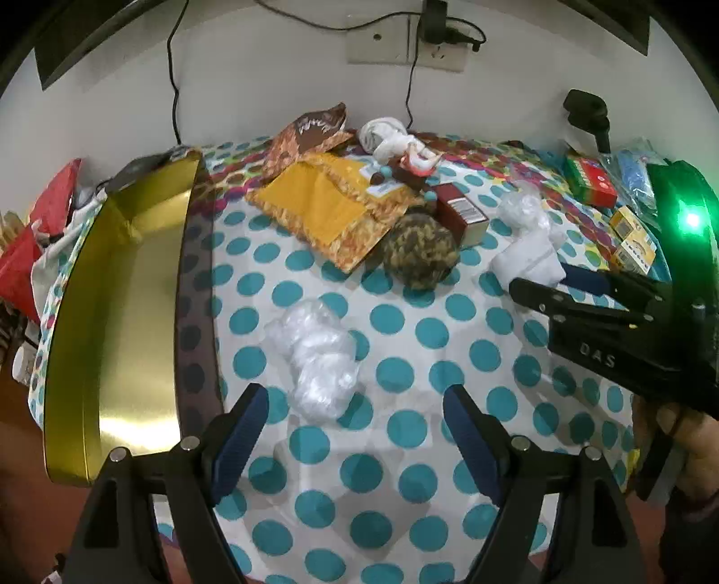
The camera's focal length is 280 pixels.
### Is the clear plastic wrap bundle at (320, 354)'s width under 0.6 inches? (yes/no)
no

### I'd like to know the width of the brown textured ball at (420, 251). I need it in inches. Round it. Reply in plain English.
The estimated width of the brown textured ball at (420, 251) is 2 inches.

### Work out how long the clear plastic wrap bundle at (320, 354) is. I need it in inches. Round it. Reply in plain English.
In real life, the clear plastic wrap bundle at (320, 354) is about 3 inches long.

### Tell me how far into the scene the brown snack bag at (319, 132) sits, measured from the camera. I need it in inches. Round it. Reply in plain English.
The depth of the brown snack bag at (319, 132) is 10 inches.

